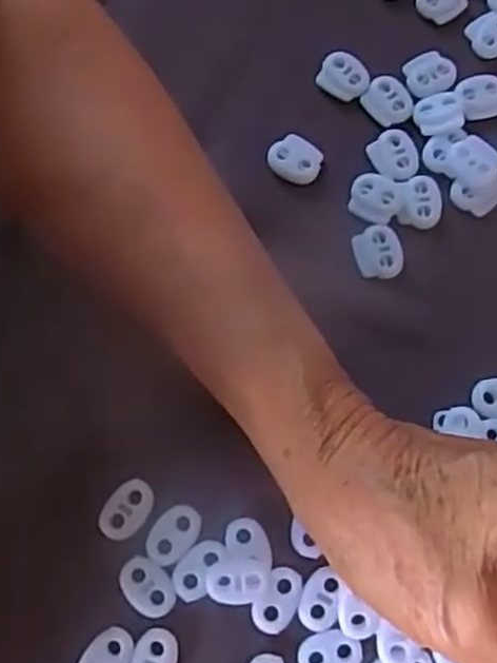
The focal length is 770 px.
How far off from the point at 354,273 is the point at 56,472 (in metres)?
0.153

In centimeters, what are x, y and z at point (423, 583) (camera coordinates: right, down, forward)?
(4.8, 6.8, 21.1)

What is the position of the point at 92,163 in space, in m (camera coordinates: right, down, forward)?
(-0.053, -0.058, 0.262)

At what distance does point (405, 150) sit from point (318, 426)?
14.4 cm

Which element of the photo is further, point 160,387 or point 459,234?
point 160,387

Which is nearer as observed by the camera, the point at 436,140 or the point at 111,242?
the point at 111,242

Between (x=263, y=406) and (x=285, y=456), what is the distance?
0.054 feet

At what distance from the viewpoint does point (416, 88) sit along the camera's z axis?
1.064ft

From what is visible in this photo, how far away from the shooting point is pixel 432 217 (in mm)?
311

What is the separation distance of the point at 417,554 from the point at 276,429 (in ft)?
0.179

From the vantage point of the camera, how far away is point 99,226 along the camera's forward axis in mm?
258

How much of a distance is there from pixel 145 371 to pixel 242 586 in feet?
0.389

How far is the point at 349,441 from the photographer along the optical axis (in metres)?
0.229

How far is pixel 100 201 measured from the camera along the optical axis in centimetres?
25.9

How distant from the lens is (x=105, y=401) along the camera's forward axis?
1.160ft

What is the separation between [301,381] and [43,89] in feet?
0.445

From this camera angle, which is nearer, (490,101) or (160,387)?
(490,101)

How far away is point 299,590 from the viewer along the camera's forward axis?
11.08 inches

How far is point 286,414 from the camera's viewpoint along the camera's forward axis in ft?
0.768

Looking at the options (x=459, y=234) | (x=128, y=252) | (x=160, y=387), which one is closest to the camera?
(x=128, y=252)

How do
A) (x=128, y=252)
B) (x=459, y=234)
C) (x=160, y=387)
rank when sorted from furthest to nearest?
(x=160, y=387), (x=459, y=234), (x=128, y=252)

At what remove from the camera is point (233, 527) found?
0.286 metres

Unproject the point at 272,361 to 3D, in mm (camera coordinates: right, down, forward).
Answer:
(8, 8, 239)
